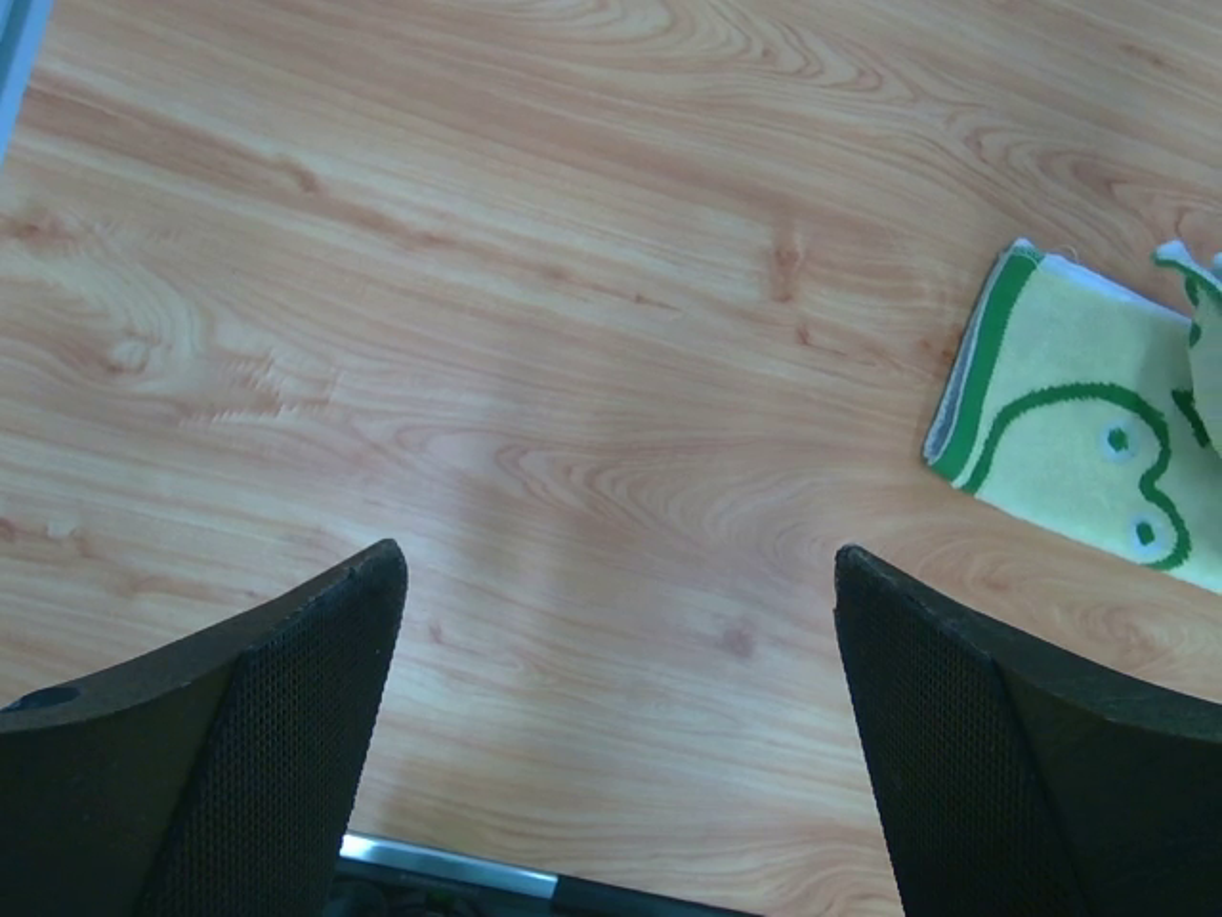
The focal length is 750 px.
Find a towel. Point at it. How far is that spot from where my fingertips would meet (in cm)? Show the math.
Where the fingertips would meet: at (618, 566), depth ~ 14.9 cm
Towel: at (1066, 421), depth ~ 34.6 cm
Forward = object depth - fingertip depth = 34.6 - 14.9 = 19.7 cm
Right of the fingertips ~ 20.8 cm
Down from the fingertips ~ -4.0 cm
Straight-line distance = sqrt(forward**2 + right**2 + down**2) = sqrt(19.7**2 + 20.8**2 + (-4.0)**2) = 28.9 cm
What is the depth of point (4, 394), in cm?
29.4
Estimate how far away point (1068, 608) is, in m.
0.352
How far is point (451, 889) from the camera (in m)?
0.308
